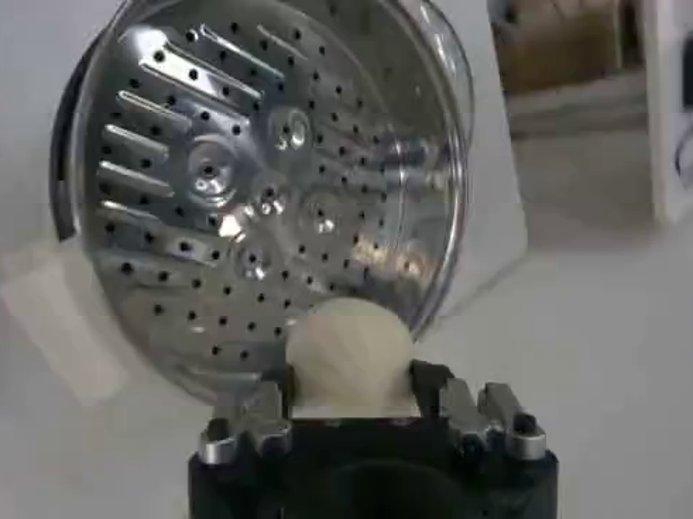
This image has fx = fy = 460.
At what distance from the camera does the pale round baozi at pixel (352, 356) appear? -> 19.5 cm
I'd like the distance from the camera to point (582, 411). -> 46.4 cm
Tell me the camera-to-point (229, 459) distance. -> 11.6 cm
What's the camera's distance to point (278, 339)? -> 37.2 cm
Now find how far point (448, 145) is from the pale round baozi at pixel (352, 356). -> 24.3 cm
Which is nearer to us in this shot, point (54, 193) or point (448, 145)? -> point (54, 193)
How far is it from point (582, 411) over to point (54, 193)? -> 49.3 cm
